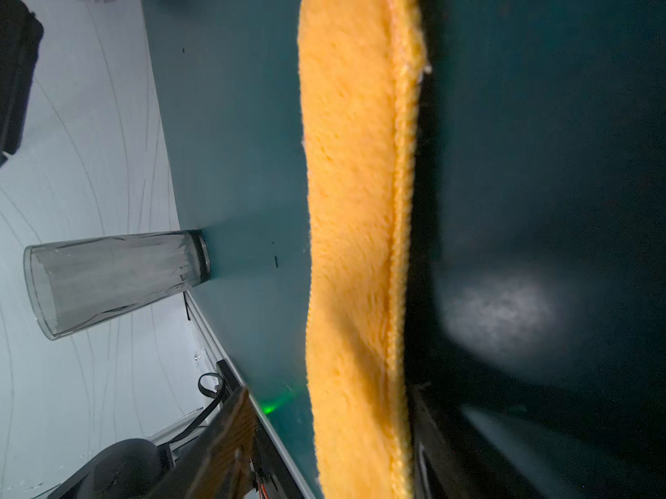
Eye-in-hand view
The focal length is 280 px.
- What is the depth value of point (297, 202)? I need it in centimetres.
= 13.9
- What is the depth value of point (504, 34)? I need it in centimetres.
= 6.2
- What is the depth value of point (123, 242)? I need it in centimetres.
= 26.9
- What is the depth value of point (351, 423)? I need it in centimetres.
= 11.0
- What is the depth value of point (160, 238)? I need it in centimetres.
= 29.0
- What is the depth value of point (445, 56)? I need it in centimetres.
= 7.2
